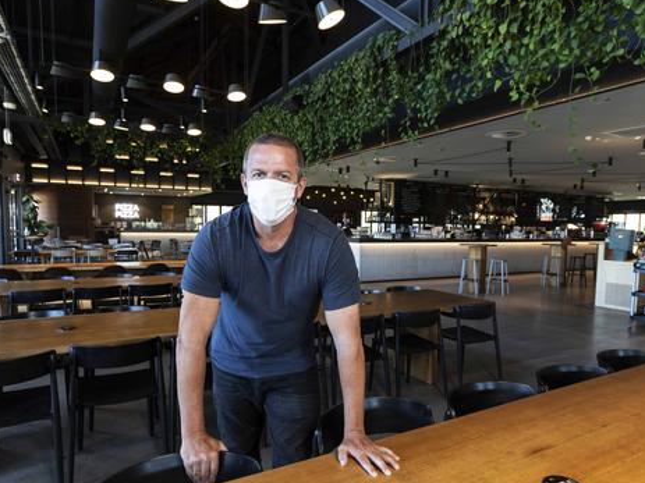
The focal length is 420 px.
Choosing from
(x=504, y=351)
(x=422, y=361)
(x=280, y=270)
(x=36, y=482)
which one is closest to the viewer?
(x=280, y=270)

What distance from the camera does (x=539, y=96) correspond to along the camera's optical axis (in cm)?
428

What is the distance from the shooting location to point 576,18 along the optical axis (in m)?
2.64

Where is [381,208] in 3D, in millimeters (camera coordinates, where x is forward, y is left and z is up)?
(13085, -1825, 1041)

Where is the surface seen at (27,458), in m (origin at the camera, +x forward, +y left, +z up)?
(2.68, 1.81, -1.33)

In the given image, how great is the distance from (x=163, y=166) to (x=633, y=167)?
42.8ft

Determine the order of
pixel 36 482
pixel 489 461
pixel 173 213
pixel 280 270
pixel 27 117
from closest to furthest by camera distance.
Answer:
pixel 489 461 → pixel 280 270 → pixel 36 482 → pixel 27 117 → pixel 173 213

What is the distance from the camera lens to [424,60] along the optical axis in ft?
14.9

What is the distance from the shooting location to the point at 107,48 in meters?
4.96

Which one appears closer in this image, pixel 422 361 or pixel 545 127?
pixel 422 361

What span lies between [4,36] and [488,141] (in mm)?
6303

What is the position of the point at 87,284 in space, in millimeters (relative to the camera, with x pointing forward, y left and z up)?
(4803, 2610, -478)

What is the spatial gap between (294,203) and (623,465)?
1.28 m

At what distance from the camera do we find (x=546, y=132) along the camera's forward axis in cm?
598

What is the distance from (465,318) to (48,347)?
3051 millimetres

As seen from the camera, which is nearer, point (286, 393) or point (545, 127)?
point (286, 393)

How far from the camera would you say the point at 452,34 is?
3338mm

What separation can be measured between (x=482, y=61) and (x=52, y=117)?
830 centimetres

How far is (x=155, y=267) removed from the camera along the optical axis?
6294mm

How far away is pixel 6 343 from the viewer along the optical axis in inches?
100

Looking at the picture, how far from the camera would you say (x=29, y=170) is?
43.6ft

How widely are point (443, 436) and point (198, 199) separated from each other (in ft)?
45.9

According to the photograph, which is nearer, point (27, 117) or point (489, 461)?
point (489, 461)
